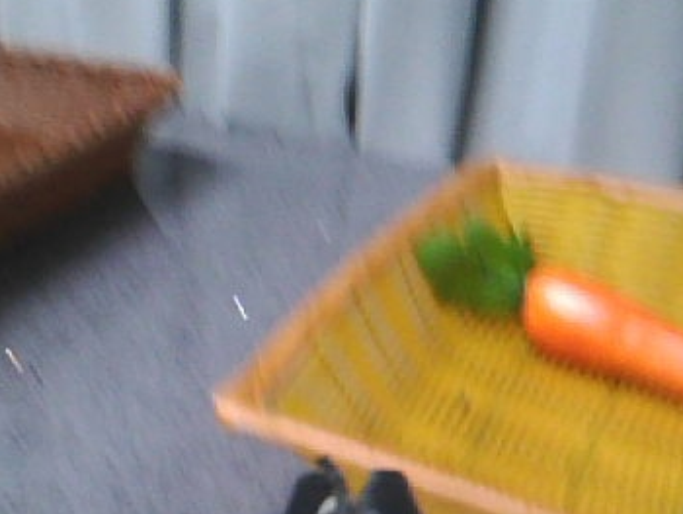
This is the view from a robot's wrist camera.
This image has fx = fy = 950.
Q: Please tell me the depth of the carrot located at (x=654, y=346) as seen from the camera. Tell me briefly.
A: Depth: 16.7 in.
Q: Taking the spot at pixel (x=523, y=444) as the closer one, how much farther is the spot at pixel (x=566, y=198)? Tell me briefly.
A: My estimate is 4.9 in.
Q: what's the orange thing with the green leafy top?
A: a carrot
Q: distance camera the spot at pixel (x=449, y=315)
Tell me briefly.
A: Looks like 18.3 in.
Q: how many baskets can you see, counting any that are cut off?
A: there are two baskets in view.
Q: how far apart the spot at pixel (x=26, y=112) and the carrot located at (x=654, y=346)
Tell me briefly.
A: roughly 18.4 in
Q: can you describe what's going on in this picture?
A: a blurry view shows a yellow basket with a carrot in it, sitting on a dark grey surface. part of a brown basket is at the left, and there are pale bluish-grey vertical folds or panels behind. the dark tips of a gripper show at the bottom edge.
